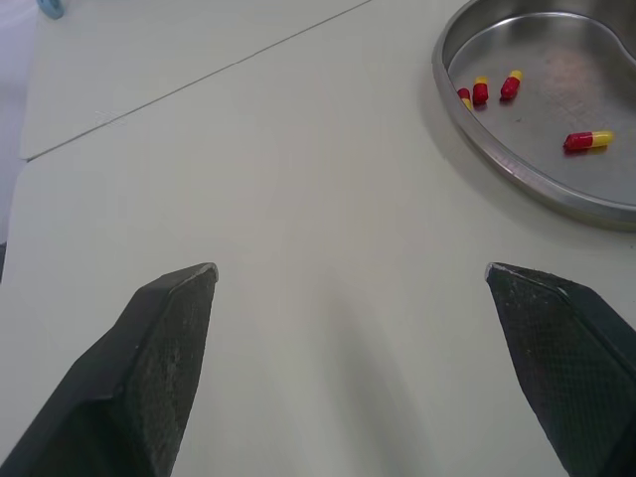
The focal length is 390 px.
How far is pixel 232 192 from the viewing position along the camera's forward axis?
0.788ft

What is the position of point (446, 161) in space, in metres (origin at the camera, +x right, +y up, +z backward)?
(0.069, 0.043, -0.213)

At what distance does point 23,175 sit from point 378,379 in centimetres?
30.7

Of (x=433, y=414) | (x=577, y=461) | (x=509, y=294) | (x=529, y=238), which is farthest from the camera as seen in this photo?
(x=529, y=238)

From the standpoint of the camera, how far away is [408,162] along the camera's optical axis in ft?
0.72

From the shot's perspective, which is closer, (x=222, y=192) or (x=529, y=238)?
(x=529, y=238)

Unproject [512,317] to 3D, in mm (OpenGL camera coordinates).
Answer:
(45, -18, -91)

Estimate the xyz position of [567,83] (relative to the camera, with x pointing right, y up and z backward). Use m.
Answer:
(0.143, 0.090, -0.222)

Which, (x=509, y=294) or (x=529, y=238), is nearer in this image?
(x=509, y=294)

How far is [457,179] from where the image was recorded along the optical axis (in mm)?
205

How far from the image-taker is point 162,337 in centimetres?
6.7

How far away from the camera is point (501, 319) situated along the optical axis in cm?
9.6

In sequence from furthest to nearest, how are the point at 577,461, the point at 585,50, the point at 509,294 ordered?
1. the point at 585,50
2. the point at 509,294
3. the point at 577,461

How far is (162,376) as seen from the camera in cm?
6.6

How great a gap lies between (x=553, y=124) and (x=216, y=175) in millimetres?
200

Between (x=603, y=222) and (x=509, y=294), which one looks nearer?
(x=509, y=294)

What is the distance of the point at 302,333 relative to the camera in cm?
18.4

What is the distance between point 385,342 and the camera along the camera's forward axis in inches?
6.80

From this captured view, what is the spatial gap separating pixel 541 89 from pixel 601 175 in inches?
2.60

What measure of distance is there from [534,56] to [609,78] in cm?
4.2

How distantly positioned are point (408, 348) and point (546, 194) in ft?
0.29

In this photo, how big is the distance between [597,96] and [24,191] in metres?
0.39

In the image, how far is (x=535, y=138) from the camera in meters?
0.21
